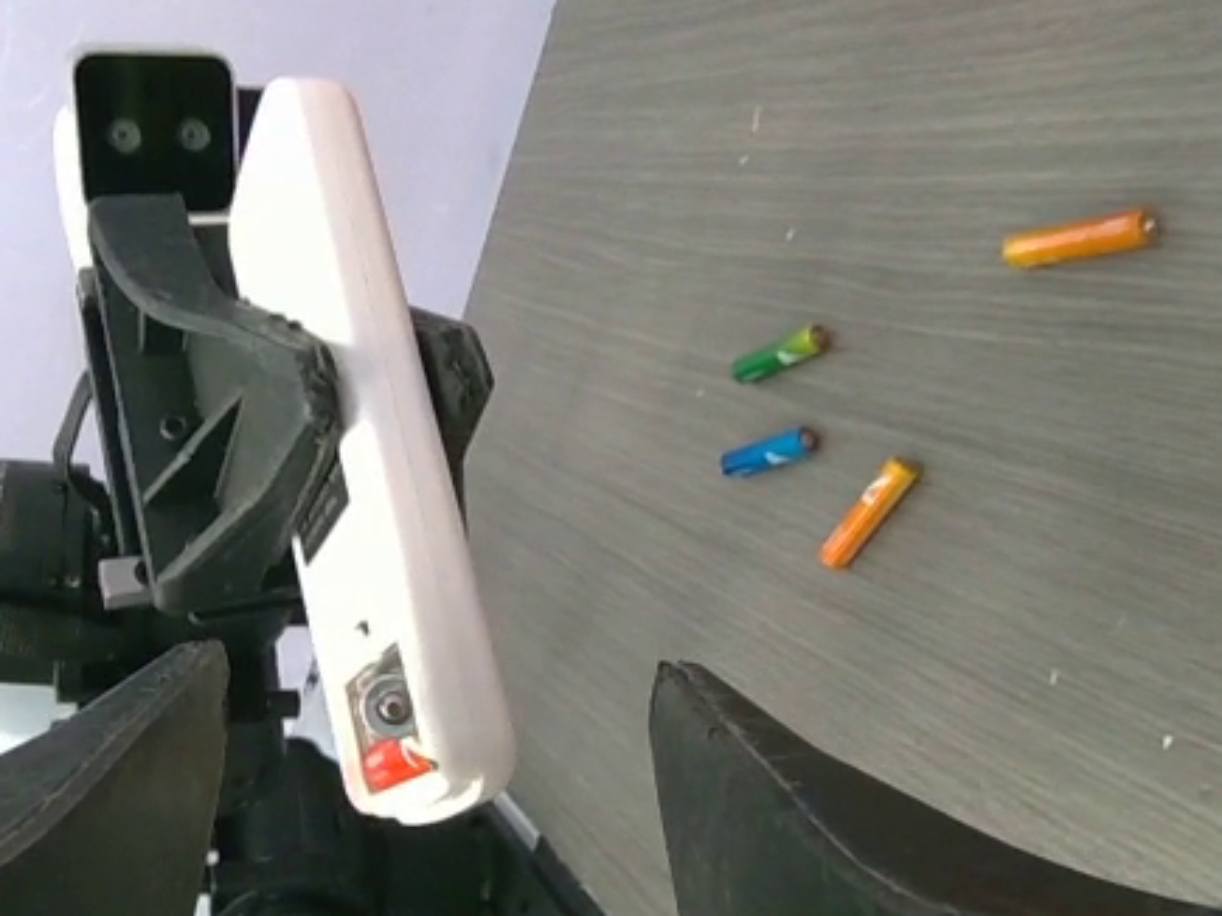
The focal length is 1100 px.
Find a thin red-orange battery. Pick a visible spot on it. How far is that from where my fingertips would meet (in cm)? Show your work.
Where the fingertips would meet: at (435, 675), depth ≈ 14.9 cm
Thin red-orange battery: at (1130, 231), depth ≈ 29.5 cm
Forward = object depth - fingertip depth = 29.5 - 14.9 = 14.6 cm
Right of the fingertips ≈ 18.6 cm
Down from the fingertips ≈ -10.2 cm
Distance = √(forward² + right² + down²) = √(14.6² + 18.6² + (-10.2)²) = 25.8 cm
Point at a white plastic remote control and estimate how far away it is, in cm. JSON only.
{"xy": [400, 627], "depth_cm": 17.3}
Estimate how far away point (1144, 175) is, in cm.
30.5
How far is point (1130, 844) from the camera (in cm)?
27.5
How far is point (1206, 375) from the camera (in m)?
0.280
